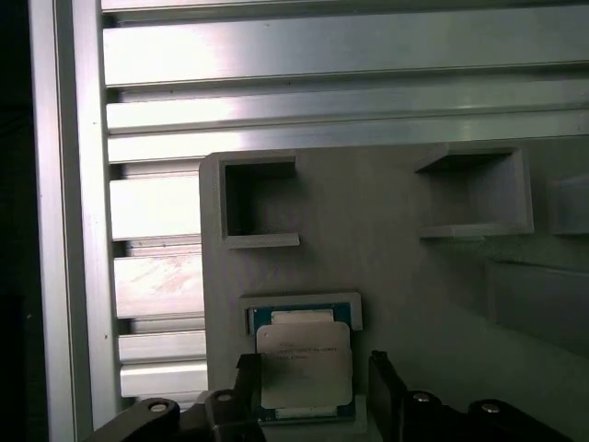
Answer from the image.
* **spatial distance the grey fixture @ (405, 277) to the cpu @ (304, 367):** 66 mm
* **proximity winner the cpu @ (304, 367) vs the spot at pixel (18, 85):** The cpu @ (304, 367)
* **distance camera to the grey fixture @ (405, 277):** 182 mm
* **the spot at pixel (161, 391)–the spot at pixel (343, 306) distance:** 104 mm
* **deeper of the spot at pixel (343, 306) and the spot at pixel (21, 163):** The spot at pixel (21, 163)
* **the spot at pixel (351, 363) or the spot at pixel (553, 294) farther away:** The spot at pixel (351, 363)
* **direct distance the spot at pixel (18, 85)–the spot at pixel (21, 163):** 219 mm
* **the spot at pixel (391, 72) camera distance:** 191 mm
